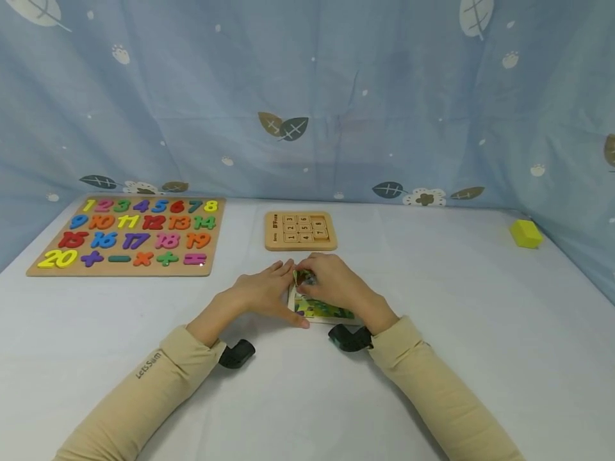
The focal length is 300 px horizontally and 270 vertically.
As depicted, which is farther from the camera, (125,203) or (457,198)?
(457,198)

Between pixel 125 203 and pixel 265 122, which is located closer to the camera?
pixel 265 122

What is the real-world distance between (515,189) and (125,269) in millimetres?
770

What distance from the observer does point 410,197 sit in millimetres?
681

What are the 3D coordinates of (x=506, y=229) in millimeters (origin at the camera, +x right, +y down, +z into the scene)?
(412, -1, 648)

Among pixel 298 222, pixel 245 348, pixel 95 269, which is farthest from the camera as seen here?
pixel 298 222

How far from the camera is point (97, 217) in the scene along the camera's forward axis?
558mm

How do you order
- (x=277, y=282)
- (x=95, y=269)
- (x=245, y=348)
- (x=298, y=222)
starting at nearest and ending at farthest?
1. (x=245, y=348)
2. (x=277, y=282)
3. (x=95, y=269)
4. (x=298, y=222)

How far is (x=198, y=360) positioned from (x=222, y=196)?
417 millimetres

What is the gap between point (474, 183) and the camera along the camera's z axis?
649 mm

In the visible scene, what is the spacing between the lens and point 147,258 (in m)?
0.492

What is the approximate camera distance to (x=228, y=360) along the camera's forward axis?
34.9 centimetres

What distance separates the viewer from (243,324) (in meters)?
0.417

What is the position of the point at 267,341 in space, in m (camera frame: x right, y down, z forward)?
(-0.055, 0.170, 0.406)

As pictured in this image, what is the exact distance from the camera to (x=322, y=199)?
667 mm

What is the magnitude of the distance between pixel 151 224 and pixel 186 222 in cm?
6.6

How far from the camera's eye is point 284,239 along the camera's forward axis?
1.823ft

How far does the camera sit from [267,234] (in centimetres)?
56.4

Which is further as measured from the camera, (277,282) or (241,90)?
(241,90)

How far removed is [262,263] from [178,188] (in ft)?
0.922

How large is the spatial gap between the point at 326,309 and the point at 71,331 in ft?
1.171

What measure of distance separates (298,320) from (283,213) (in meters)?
0.266

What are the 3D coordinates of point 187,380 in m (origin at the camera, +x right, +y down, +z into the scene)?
(-0.128, 0.177, 0.307)
